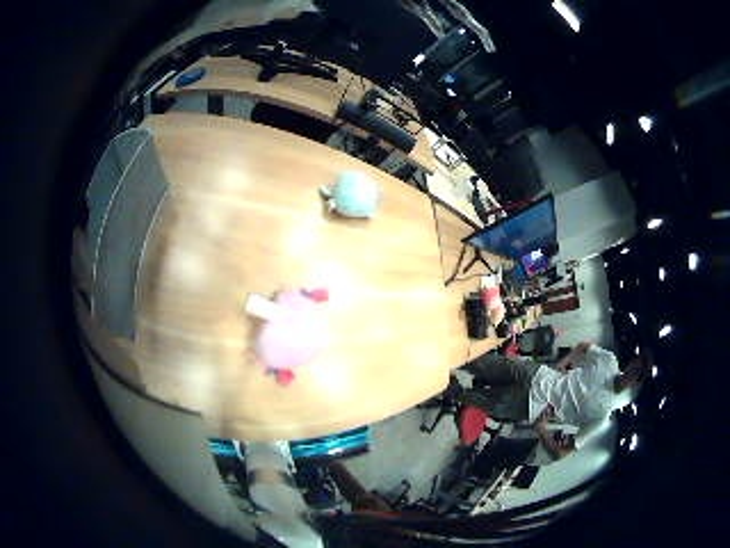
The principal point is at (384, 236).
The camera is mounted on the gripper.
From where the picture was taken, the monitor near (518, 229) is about 57 centimeters away.
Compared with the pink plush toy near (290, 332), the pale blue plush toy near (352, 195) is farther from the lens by 14 centimeters.
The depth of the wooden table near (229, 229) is 27 centimeters.
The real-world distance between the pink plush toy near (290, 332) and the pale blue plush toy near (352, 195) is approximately 29 centimeters.
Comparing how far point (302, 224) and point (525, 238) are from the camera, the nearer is point (302, 224).
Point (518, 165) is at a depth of 164 centimeters.
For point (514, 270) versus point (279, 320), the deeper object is point (514, 270).
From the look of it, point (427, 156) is 69 centimeters from the camera.
